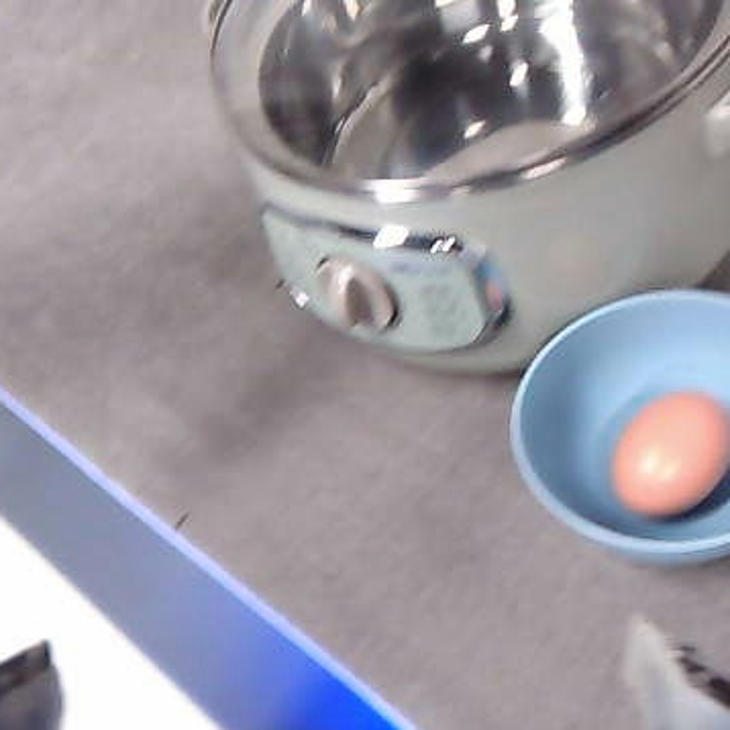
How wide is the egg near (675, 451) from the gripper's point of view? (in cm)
4.3

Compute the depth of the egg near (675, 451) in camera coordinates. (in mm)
370

